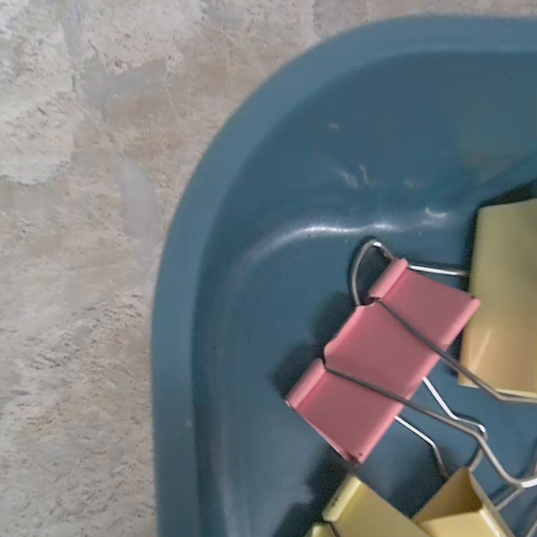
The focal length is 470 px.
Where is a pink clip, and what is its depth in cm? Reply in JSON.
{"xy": [377, 352], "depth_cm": 12.7}
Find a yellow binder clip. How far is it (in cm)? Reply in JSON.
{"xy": [531, 248], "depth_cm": 12.4}
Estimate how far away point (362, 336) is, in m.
0.129
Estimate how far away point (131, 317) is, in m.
0.123
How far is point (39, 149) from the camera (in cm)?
11.9
